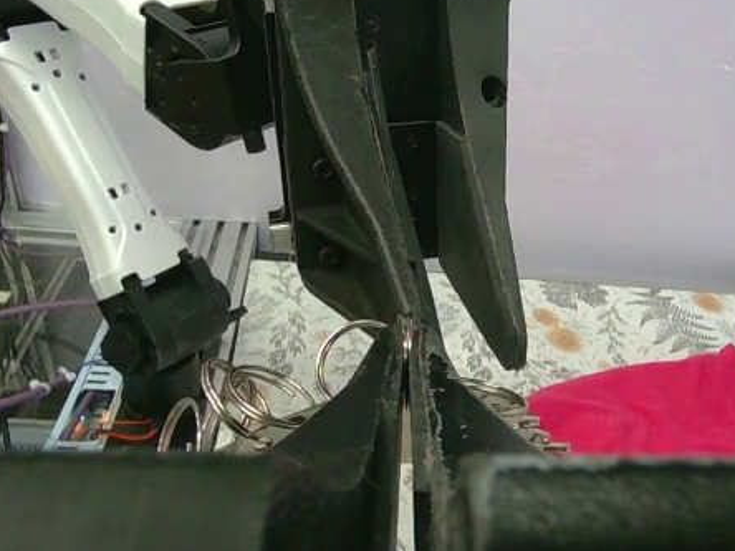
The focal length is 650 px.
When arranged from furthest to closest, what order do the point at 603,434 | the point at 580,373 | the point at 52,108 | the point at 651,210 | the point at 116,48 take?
the point at 651,210 > the point at 580,373 > the point at 603,434 > the point at 52,108 > the point at 116,48

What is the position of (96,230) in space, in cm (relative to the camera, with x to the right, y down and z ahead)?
(-19.1, -3.2, 47.0)

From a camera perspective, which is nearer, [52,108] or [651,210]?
[52,108]

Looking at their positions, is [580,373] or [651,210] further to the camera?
[651,210]

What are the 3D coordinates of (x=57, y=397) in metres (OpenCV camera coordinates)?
(-0.271, 0.107, 0.586)

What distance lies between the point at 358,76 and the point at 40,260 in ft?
2.236

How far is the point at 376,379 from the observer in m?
0.109

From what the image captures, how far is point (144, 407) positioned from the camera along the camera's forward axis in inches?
21.74

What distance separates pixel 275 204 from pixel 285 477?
0.802m

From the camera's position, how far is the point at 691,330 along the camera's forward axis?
0.754 metres

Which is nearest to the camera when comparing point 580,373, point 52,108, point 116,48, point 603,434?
point 116,48

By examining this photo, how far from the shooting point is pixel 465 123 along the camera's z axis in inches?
7.03

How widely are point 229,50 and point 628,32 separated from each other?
555mm

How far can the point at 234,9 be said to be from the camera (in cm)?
29.0

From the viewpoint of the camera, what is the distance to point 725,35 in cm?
69.5

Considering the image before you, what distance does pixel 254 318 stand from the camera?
0.694 meters

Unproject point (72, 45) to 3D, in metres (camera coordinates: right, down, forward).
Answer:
(-0.207, -0.162, 0.464)

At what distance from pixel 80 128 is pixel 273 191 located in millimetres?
362

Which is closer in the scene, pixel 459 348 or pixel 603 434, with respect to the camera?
pixel 603 434

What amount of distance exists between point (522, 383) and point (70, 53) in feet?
1.611

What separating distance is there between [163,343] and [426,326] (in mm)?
372

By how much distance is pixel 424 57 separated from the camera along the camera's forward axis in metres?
0.186

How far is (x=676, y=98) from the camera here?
739 millimetres
